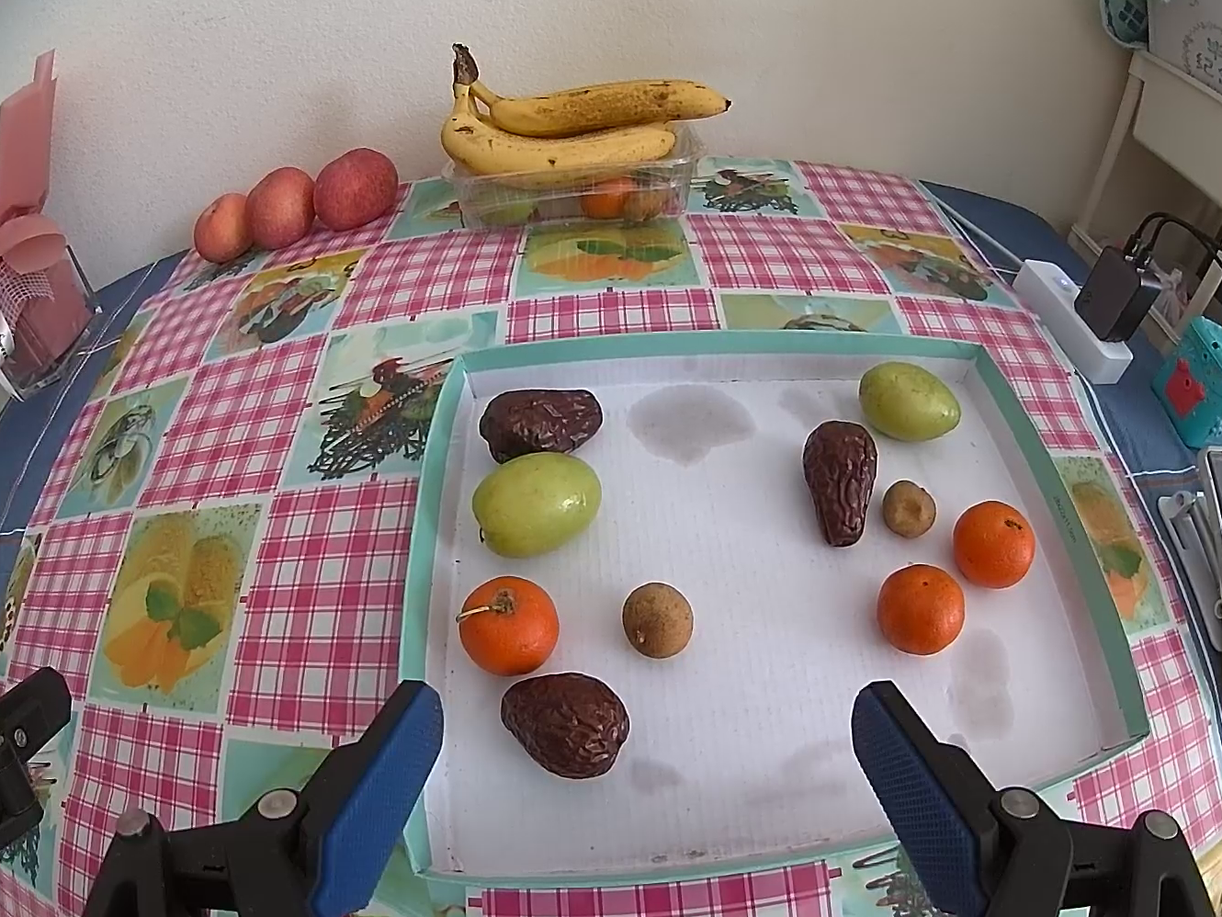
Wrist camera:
In reality, the green pear-like fruit at column 536, row 502 is 46 mm wide.
The camera is separated from the tray at column 735, row 771 by 179 mm.
Between the green pear-like fruit at column 536, row 502 and the dark wrinkled fruit at column 566, row 721, the one more in the foreground is the dark wrinkled fruit.
The green mango at column 903, row 398 appears at a camera distance of 234 mm.
